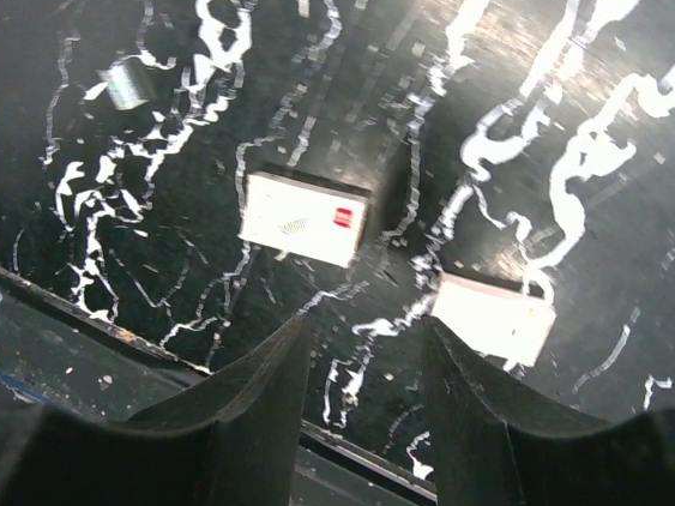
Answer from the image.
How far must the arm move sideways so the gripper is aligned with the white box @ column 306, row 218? 2.7 cm to the left, more or less.
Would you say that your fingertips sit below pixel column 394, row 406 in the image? No.
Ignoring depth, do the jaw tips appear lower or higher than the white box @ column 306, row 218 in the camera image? The jaw tips are lower in the camera image.
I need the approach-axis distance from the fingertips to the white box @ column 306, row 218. About 7.1 cm, forward only.
